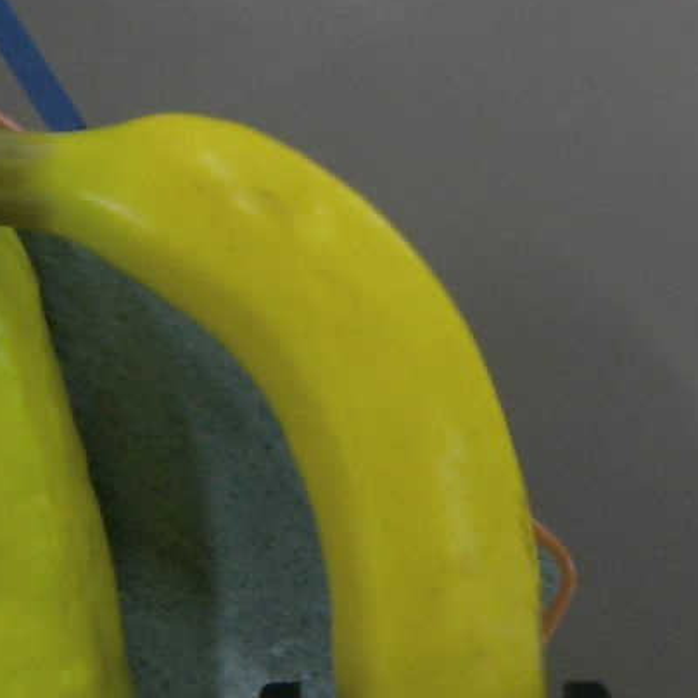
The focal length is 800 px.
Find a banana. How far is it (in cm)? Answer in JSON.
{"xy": [360, 351], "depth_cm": 11.8}
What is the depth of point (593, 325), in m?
0.26
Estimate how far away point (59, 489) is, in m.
0.16
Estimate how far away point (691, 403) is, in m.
0.26
